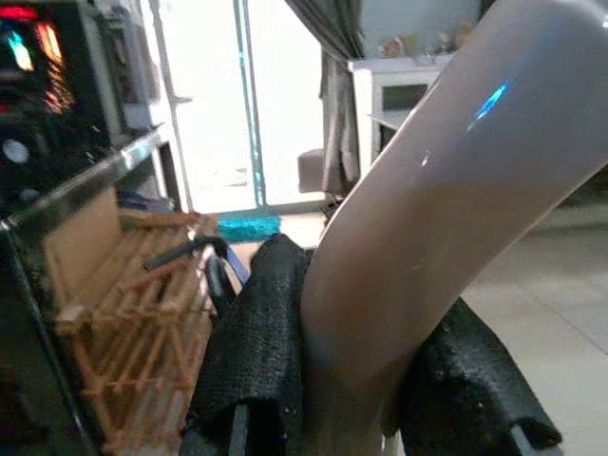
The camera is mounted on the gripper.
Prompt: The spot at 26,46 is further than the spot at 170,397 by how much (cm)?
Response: 20.8

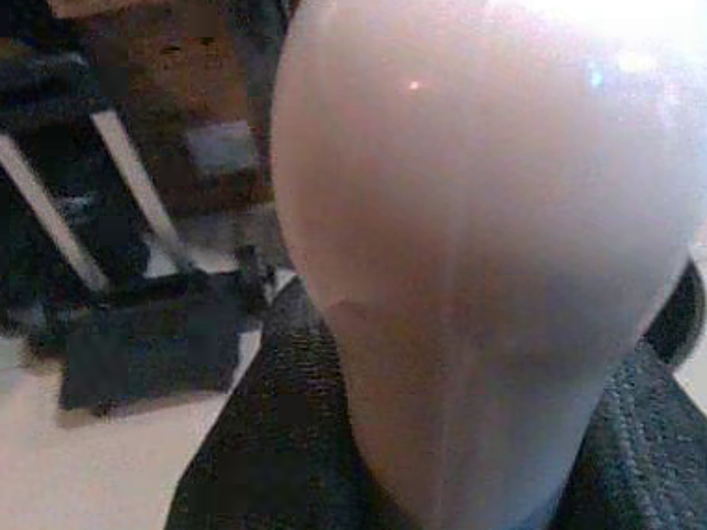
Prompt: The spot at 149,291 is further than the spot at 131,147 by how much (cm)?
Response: 16.4

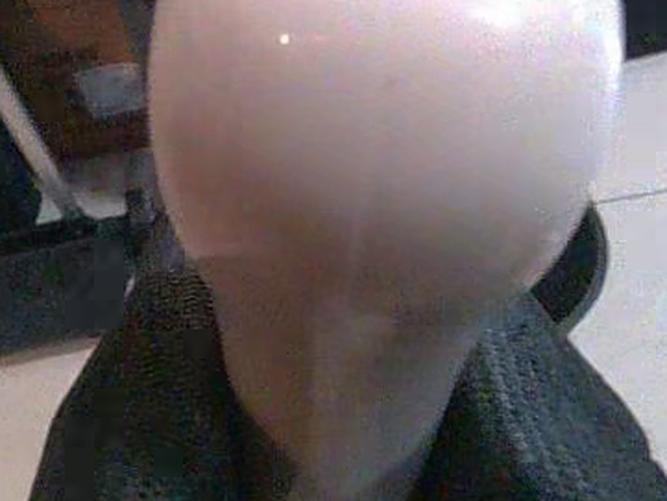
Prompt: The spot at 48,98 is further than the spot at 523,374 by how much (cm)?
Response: 91.7

